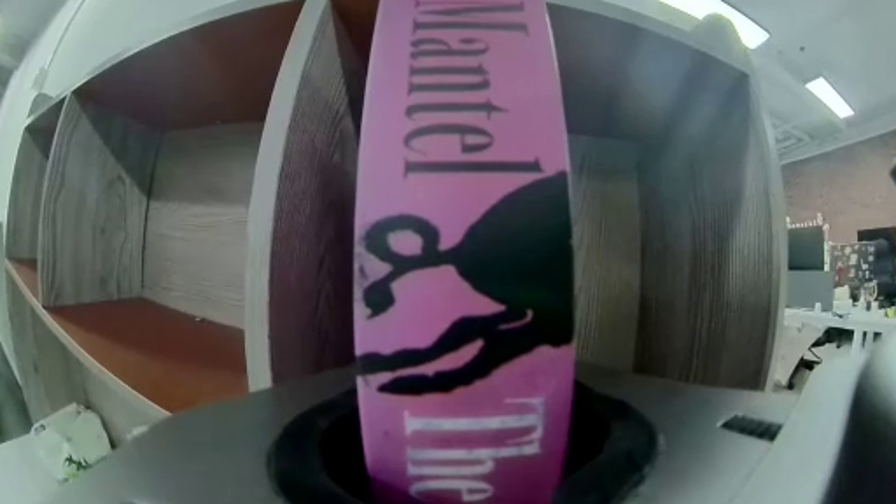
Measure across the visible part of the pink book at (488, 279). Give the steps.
Actual size ≈ 4.9 cm
Opposite edges: (355, 284), (571, 276)
Size in the image = √((571 − 355)² + (284 − 276)²) = 216 px
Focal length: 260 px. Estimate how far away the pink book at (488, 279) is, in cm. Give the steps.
Depth = focal length × actual size / size in the image = 260 × 4.9 / 216 = 5.9 cm
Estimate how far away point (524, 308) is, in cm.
5.6
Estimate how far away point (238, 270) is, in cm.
20.4
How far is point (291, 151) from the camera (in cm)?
9.0
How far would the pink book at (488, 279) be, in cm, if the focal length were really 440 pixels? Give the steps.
Depth = focal length × actual size / size in the image = 440 × 4.9 / 216 = 10.0 cm
